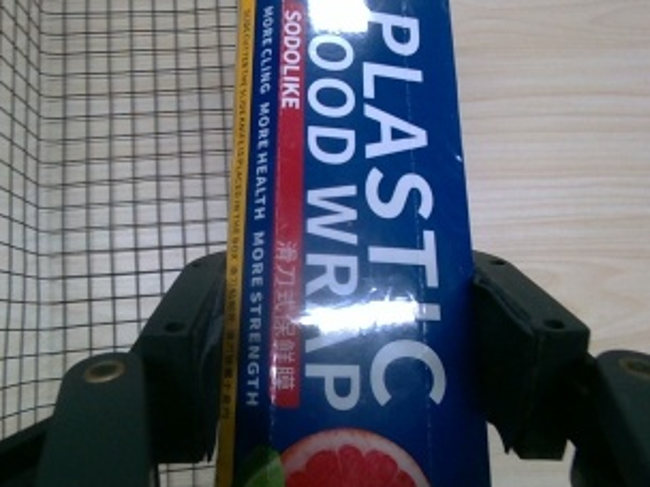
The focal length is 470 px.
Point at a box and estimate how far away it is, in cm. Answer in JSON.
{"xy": [353, 421], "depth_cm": 7.7}
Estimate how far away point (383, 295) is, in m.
0.084
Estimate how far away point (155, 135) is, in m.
0.264
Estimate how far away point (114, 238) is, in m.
0.253
